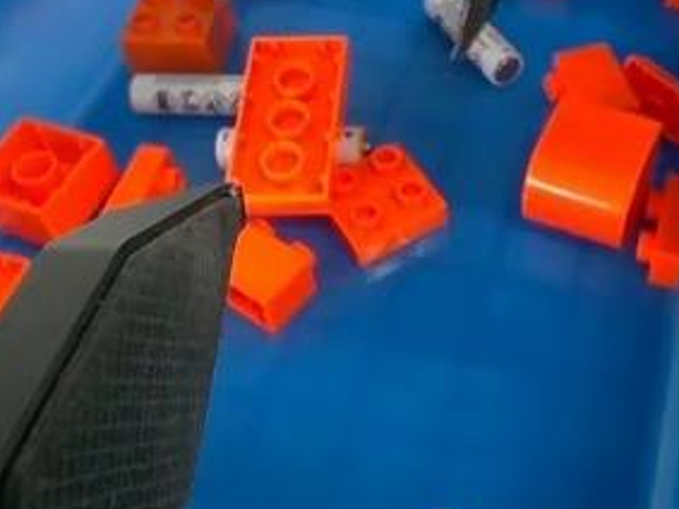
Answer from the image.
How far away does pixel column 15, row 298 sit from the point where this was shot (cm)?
7.6

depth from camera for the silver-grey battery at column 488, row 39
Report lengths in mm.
299

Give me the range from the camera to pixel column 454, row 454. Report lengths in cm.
23.0

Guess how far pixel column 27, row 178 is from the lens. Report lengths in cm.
28.0

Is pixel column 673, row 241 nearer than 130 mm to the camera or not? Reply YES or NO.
NO

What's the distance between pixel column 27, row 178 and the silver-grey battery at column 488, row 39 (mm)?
143

